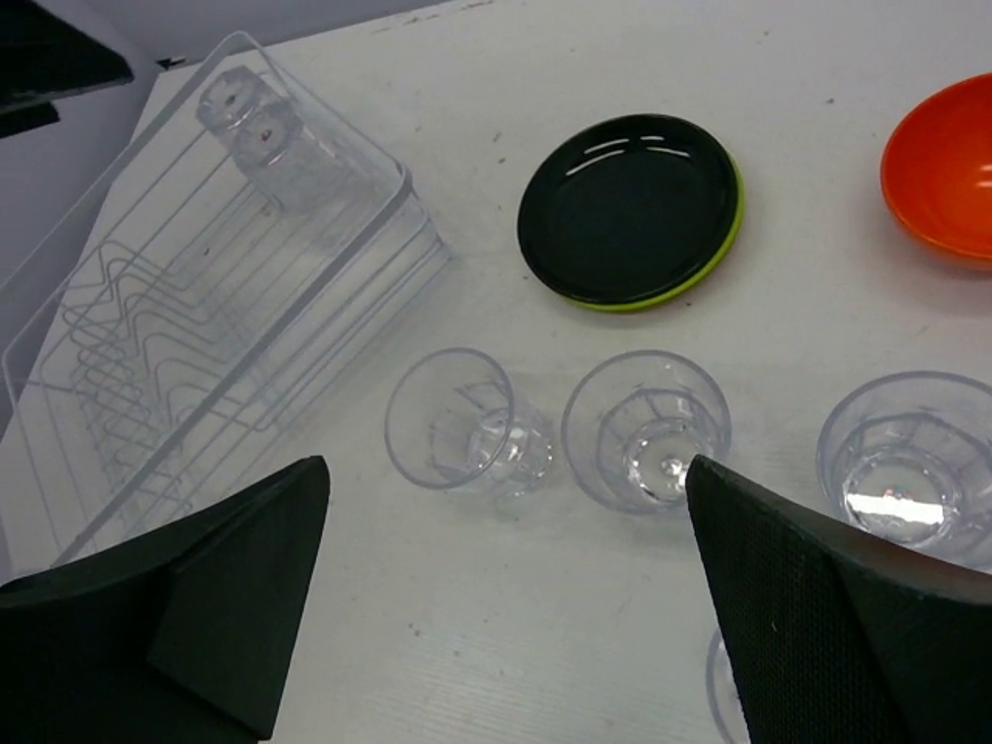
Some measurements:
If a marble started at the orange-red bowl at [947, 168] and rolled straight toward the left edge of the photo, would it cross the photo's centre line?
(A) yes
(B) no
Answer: (A)
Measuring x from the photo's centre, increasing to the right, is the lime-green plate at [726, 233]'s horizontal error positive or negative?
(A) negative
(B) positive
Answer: (B)
